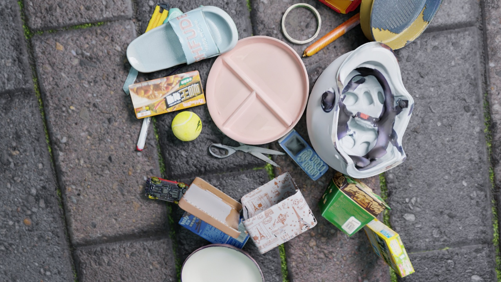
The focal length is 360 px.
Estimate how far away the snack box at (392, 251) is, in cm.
77.3
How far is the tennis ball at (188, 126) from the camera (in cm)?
78.9
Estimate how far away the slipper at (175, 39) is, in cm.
74.5
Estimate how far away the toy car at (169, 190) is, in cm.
82.0
